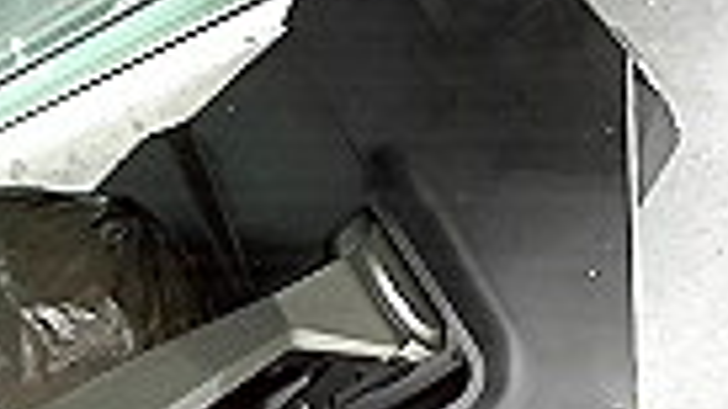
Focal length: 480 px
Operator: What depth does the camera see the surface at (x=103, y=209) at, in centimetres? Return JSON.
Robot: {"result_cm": 38.1}
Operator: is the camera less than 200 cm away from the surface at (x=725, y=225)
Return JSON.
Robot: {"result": true}
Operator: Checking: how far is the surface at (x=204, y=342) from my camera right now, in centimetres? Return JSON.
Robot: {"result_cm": 22.1}
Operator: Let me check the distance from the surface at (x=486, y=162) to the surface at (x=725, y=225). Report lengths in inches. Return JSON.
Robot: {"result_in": 17.0}
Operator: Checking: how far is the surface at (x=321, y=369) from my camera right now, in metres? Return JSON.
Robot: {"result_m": 0.300}
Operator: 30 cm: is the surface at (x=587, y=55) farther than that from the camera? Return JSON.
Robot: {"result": true}
